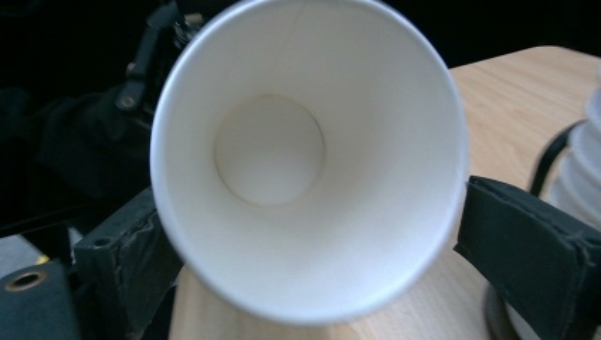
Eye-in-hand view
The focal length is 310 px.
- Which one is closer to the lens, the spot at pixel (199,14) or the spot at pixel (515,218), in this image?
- The spot at pixel (515,218), I think.
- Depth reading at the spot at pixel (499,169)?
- Approximately 30.8 cm.
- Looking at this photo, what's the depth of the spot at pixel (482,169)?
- 31.3 cm or so.
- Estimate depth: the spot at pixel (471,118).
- About 38.8 cm from the camera.
